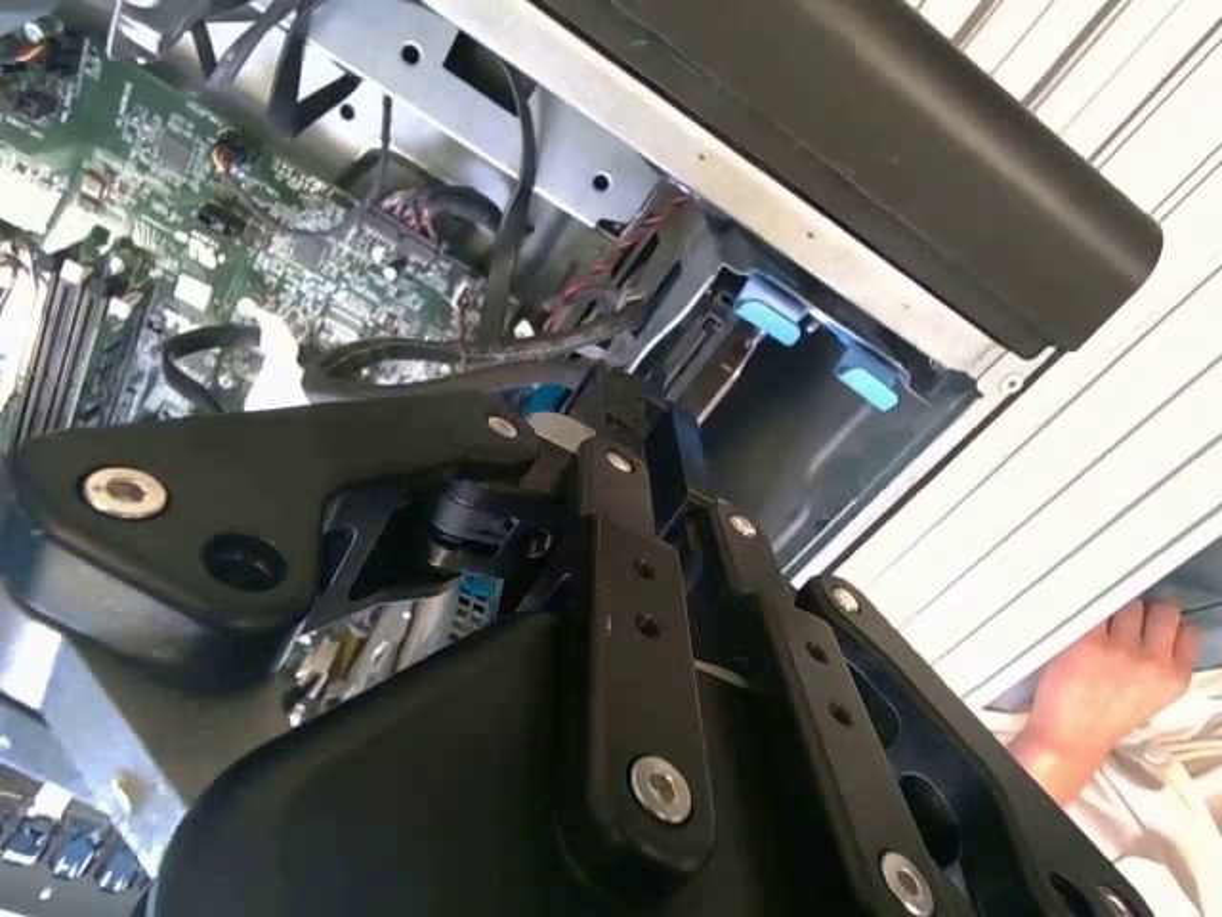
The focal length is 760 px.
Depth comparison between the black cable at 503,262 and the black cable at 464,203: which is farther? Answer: the black cable at 464,203
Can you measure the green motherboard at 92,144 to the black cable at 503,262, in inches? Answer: roughly 7.5 inches
